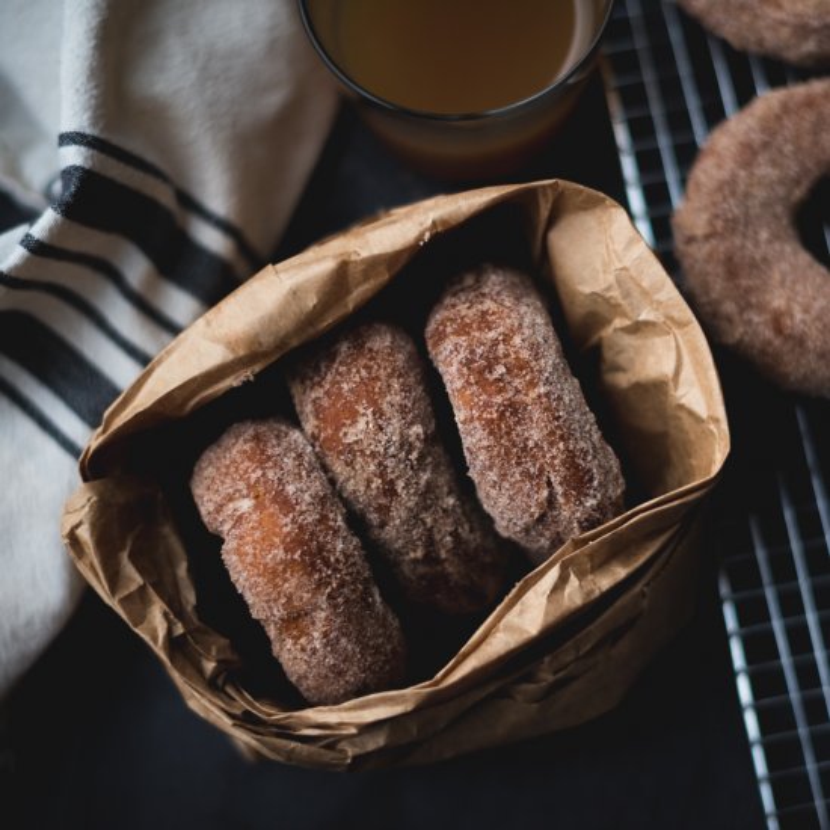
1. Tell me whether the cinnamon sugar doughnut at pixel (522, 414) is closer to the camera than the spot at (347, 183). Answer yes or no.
yes
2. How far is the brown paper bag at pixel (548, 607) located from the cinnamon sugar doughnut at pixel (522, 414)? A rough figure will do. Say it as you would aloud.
fifty-five millimetres
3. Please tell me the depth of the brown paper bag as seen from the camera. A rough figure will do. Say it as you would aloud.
four hundred thirty millimetres
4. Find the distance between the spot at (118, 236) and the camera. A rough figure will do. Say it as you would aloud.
four hundred ninety-one millimetres
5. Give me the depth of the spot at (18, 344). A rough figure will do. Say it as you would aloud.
four hundred ninety-four millimetres
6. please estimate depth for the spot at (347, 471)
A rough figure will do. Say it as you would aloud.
four hundred thirty-nine millimetres
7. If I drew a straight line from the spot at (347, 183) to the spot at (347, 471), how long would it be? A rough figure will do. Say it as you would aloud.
one hundred thirty-four millimetres
